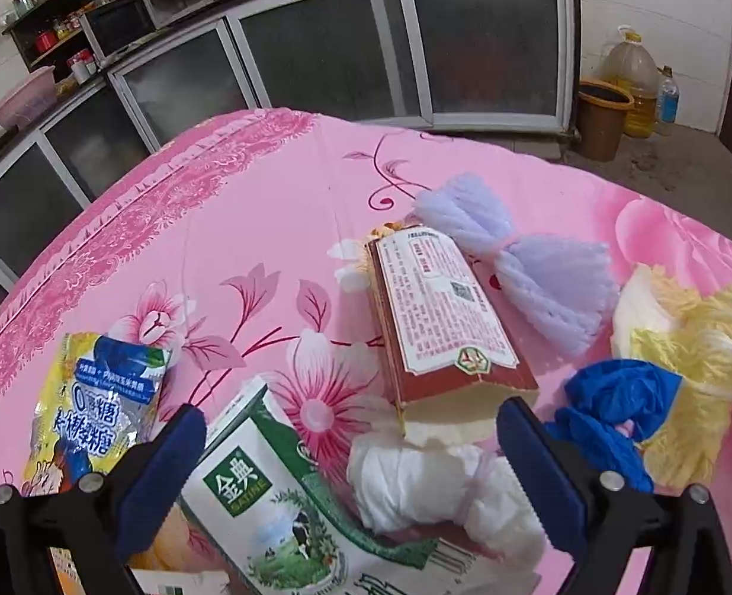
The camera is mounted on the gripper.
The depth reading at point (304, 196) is 312 mm.
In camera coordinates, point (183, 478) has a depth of 86 mm.
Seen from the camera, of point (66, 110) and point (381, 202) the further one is point (66, 110).
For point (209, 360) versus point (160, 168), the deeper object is point (160, 168).
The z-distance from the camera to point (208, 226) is 317 mm.
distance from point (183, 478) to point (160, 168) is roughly 496 mm
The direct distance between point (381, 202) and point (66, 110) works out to 1513 mm.
